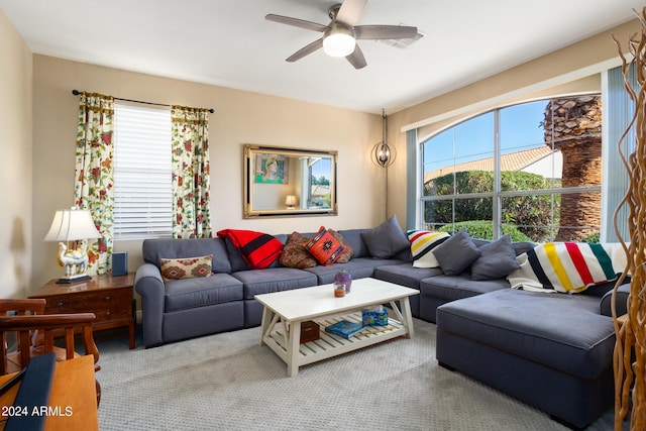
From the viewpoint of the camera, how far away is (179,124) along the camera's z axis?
3592 millimetres

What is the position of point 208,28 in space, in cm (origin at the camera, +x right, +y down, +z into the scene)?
(-92, -150, 266)

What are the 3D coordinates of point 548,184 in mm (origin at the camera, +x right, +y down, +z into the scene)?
(2292, -318, 3354)

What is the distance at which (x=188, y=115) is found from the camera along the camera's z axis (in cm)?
364

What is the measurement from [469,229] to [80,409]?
161 inches

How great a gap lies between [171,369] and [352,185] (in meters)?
3.36

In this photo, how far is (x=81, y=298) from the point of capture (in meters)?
2.53

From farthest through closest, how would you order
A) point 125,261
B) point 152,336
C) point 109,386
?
point 125,261 > point 152,336 > point 109,386

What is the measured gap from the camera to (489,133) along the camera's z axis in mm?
3885

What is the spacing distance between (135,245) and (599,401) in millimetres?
3854

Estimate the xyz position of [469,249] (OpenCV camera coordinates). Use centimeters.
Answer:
(144, 34, 324)

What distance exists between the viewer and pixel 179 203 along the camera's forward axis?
11.7 feet

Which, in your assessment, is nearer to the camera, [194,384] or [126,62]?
[194,384]

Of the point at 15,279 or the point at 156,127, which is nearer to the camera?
the point at 15,279

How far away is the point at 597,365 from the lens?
1592 mm

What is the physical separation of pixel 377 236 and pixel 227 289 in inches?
84.9

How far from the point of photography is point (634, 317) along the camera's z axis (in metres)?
0.98

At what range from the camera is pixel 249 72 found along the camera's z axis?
3529mm

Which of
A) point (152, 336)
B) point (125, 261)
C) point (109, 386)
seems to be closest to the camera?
point (109, 386)

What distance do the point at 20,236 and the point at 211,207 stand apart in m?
1.65

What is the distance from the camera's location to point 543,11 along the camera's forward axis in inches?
96.6

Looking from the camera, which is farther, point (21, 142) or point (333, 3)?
point (21, 142)

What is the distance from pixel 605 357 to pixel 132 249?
385 centimetres
